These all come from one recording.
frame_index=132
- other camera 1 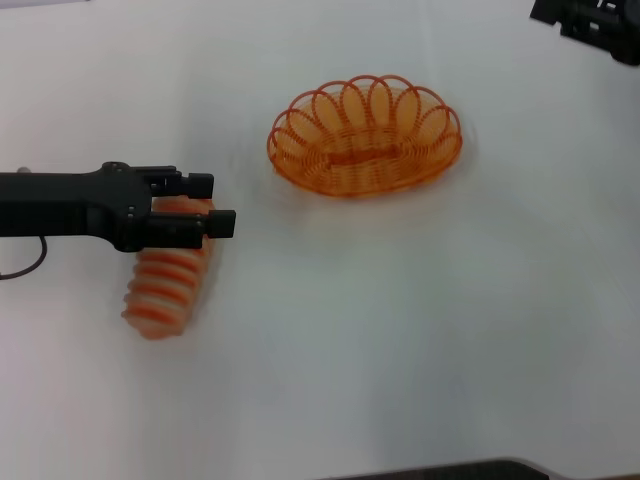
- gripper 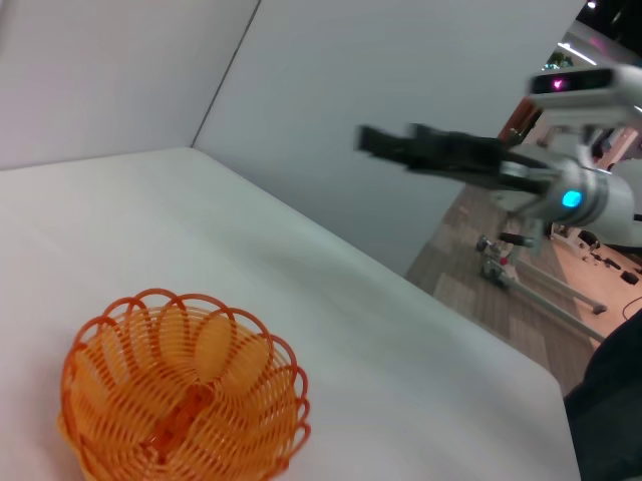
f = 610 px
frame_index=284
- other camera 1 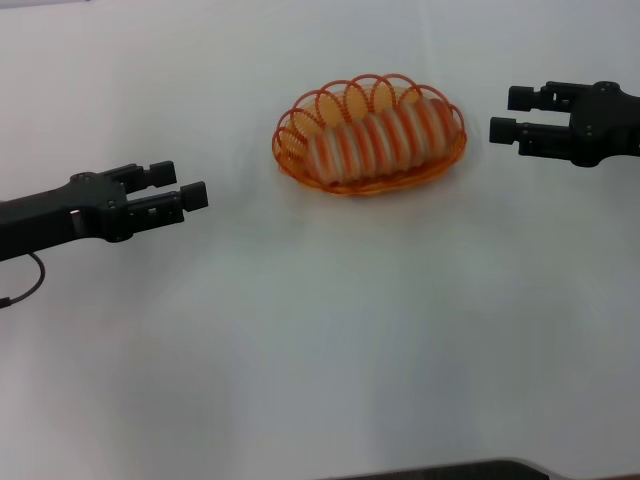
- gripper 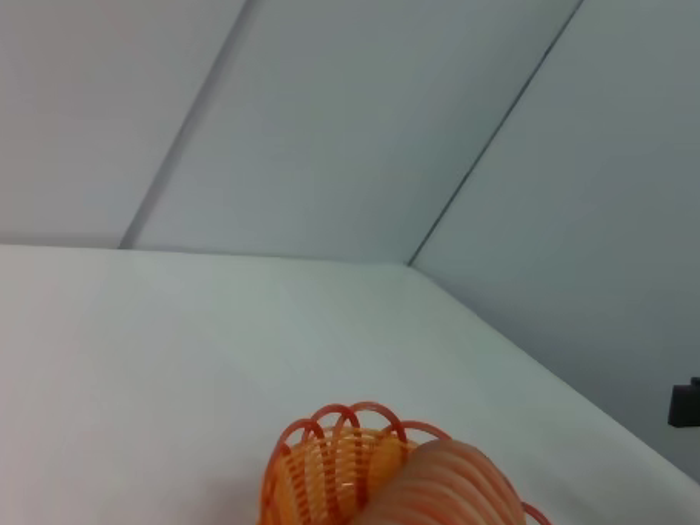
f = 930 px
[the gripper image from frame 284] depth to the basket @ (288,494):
14.7 in.
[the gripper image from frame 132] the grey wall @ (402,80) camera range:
29.4 in.
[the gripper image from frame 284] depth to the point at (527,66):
32.2 in.
